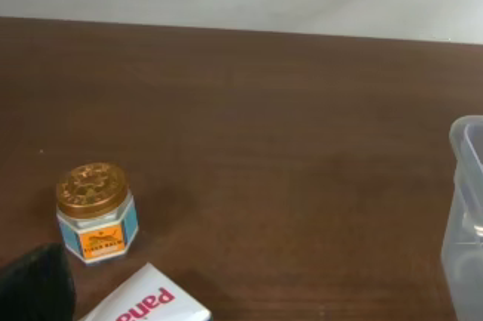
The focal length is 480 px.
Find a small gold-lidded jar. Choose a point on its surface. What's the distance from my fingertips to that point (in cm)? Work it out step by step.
Where the fingertips would meet: pixel (305, 266), depth ≈ 9.5 cm
Small gold-lidded jar: pixel (95, 198), depth ≈ 27.2 cm
Forward = object depth − fingertip depth = 27.2 − 9.5 = 17.7 cm
Right of the fingertips ≈ -12.1 cm
Down from the fingertips ≈ 2.5 cm
Straight-line distance = √(forward² + right² + down²) = √(17.7² + (-12.1)² + 2.5²) = 21.6 cm
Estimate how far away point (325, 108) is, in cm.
47.1
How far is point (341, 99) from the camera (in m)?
0.488
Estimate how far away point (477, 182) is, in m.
0.240
